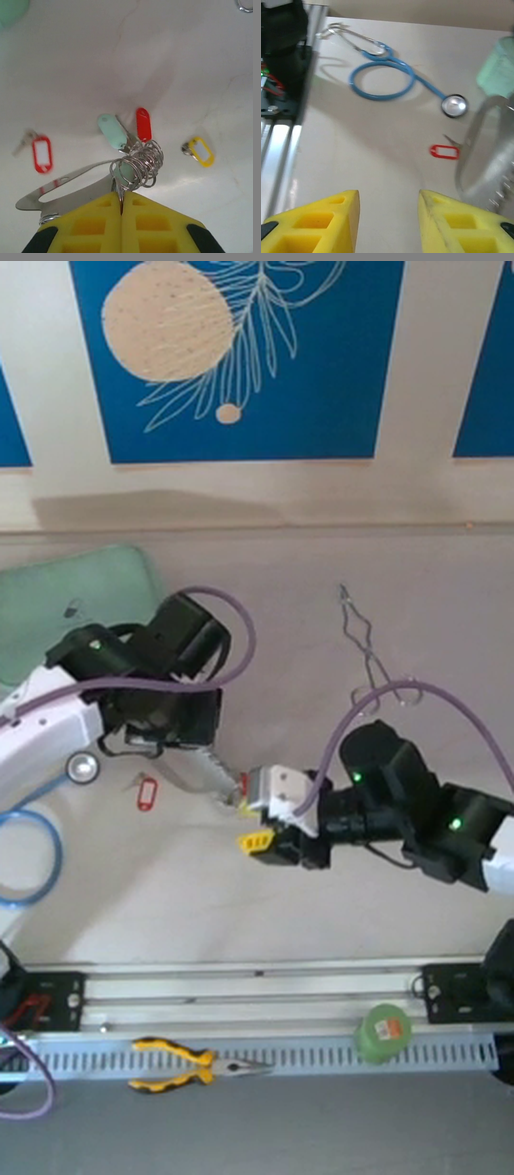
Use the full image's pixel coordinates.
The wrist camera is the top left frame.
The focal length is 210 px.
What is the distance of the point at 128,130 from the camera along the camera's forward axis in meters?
0.274

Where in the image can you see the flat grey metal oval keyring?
[58, 188]

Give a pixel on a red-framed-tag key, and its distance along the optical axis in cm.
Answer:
(40, 154), 25.6 cm

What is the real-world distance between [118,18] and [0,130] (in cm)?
20.4

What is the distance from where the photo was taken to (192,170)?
11.52 inches

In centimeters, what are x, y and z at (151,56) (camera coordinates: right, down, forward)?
(3.2, -9.2, 27.0)

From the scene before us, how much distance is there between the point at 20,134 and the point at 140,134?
0.494ft

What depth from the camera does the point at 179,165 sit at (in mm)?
289

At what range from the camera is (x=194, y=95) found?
28.4 cm

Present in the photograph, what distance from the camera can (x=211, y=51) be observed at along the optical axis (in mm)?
282

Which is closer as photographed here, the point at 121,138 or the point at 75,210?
the point at 75,210

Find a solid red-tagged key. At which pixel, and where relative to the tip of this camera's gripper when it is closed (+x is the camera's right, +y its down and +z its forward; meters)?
(143, 124), offset (0.024, -0.037, 0.175)

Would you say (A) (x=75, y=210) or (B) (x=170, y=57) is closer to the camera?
(A) (x=75, y=210)

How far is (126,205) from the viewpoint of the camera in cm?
7.7

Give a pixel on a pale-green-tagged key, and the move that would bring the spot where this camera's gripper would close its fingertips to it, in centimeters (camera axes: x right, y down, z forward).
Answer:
(112, 131), offset (-1.6, -2.8, 17.5)

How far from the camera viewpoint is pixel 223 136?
295 mm

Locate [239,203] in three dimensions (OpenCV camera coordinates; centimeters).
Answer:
(16.7, 11.3, 30.9)

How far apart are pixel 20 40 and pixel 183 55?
0.206 m

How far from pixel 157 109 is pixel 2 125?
0.197 m

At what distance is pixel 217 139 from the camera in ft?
0.966

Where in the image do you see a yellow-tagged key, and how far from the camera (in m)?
(200, 151), 0.289 m
